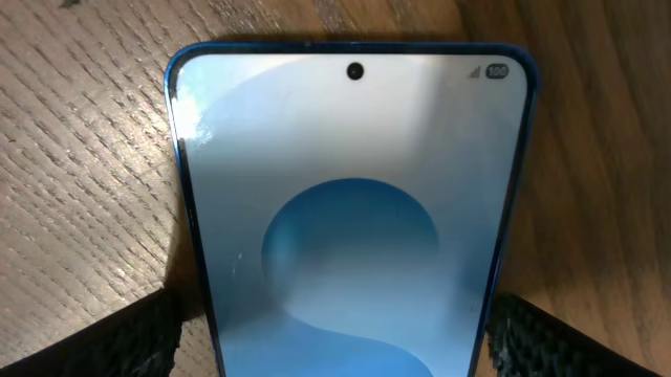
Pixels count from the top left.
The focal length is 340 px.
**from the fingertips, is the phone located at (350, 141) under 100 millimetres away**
Yes.

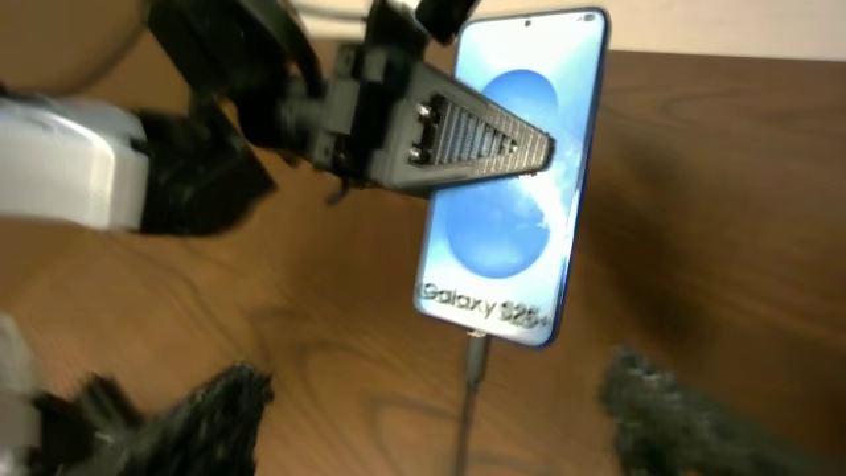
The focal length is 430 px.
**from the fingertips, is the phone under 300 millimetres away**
Yes.

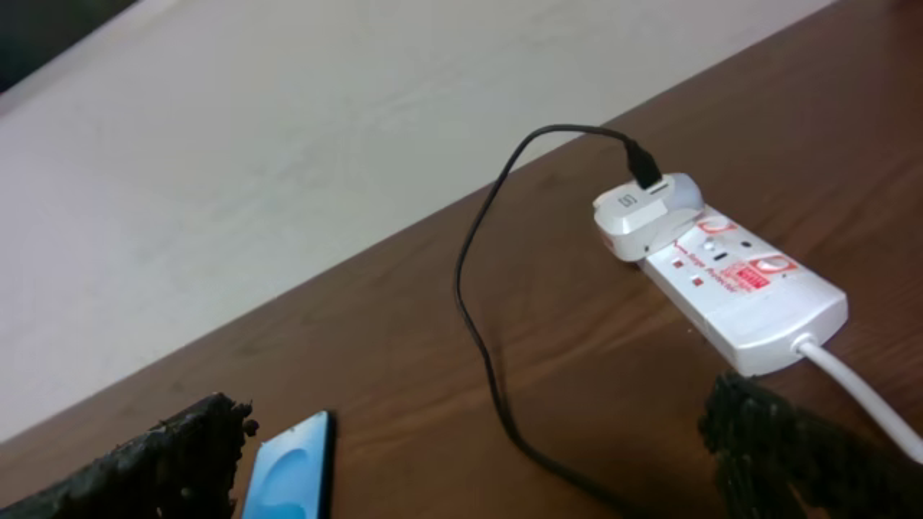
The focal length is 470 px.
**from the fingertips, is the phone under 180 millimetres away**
No.

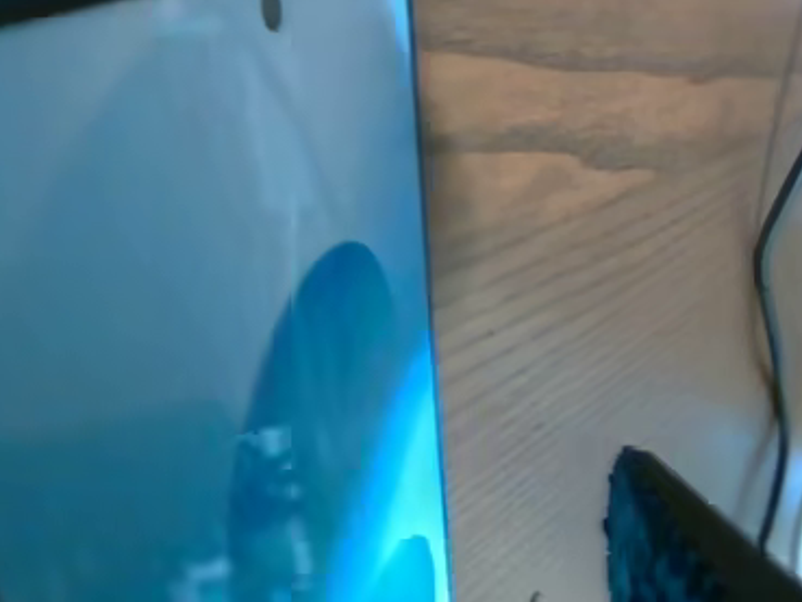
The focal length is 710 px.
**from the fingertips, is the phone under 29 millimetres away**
No.

